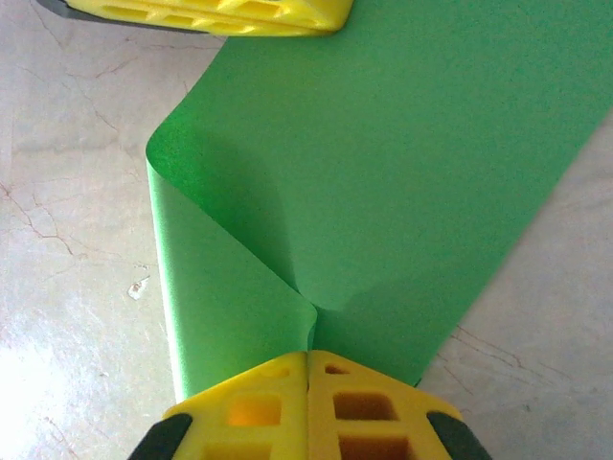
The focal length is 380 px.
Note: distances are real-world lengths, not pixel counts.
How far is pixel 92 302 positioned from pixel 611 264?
15.4 cm

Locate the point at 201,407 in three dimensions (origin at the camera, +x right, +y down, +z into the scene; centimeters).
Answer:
(-1.8, 3.1, 6.6)

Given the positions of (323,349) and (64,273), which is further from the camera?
(64,273)

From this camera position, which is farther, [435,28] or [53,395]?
[53,395]

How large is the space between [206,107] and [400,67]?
0.185 ft

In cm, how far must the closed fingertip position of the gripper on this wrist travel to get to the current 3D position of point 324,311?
1.6

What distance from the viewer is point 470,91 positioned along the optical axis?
0.271ft

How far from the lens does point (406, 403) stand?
6.5cm

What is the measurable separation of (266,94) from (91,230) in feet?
0.282

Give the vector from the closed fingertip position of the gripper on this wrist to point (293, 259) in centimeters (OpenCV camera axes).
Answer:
(-0.4, -2.8, 0.5)

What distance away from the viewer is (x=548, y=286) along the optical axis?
7.8 cm

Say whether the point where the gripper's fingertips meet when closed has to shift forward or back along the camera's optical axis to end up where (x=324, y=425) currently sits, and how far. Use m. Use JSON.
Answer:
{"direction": "back", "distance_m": 0.033}

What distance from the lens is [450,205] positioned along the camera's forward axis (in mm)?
83

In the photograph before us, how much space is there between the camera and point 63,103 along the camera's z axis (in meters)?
0.149

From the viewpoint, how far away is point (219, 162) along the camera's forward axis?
0.109 m

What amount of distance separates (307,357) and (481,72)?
0.074 m

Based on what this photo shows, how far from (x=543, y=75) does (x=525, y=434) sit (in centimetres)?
7.6

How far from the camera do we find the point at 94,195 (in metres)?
0.139

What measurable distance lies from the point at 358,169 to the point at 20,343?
6.25 inches

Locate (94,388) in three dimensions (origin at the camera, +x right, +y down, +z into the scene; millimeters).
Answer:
(-76, 57, 136)

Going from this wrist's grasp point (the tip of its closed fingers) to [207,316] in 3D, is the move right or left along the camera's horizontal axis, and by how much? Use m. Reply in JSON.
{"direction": "left", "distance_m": 0.028}

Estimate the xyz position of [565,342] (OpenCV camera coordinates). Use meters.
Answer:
(0.054, 0.023, 0.077)

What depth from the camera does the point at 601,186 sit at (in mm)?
75

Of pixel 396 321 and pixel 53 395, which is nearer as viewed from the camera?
pixel 396 321

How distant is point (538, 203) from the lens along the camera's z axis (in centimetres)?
7.9
